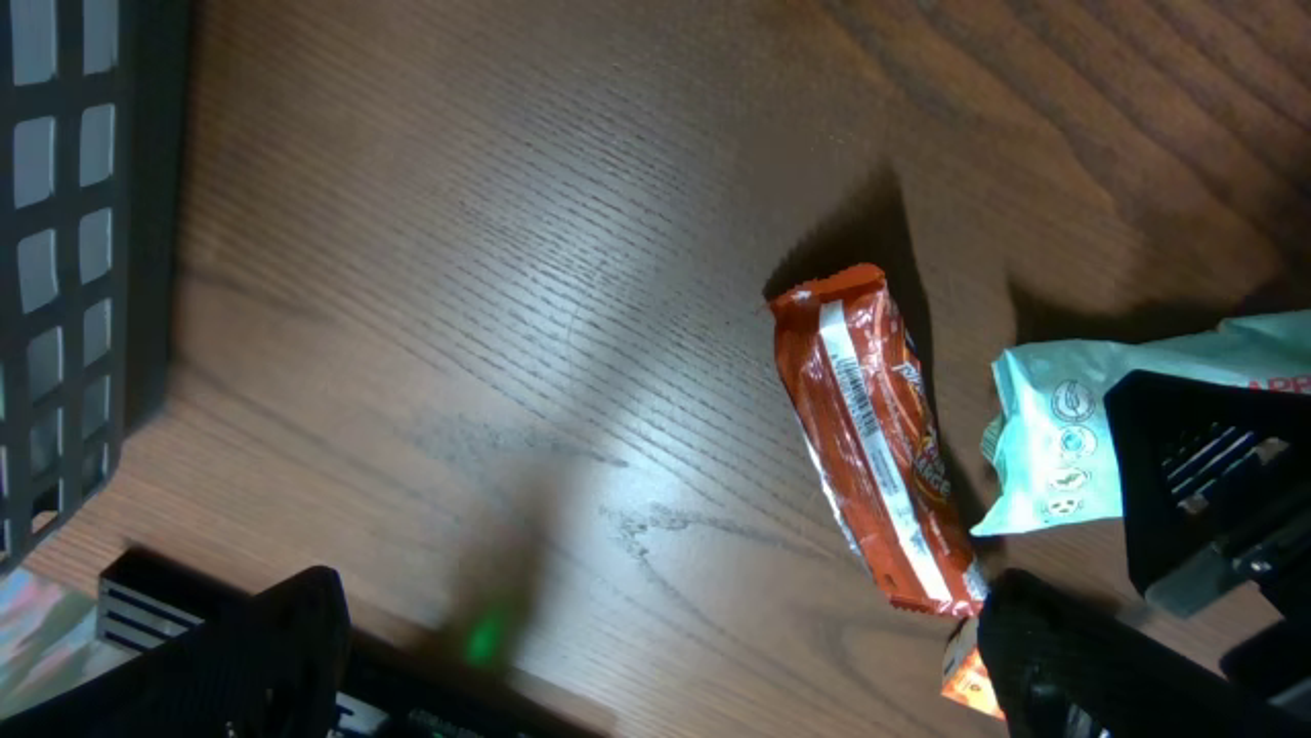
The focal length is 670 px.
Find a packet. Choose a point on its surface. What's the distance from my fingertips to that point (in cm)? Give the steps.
Where the fingertips would meet: at (653, 605), depth ≈ 9.5 cm
Packet: at (849, 365), depth ≈ 23.6 cm
Forward = object depth - fingertip depth = 23.6 - 9.5 = 14.1 cm
Right of the fingertips ≈ 6.8 cm
Down from the fingertips ≈ -3.5 cm
Total distance = sqrt(forward^2 + right^2 + down^2) = sqrt(14.1^2 + 6.8^2 + (-3.5)^2) = 16.0 cm
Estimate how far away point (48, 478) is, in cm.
24.2
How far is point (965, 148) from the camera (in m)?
0.224
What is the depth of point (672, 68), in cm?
22.5
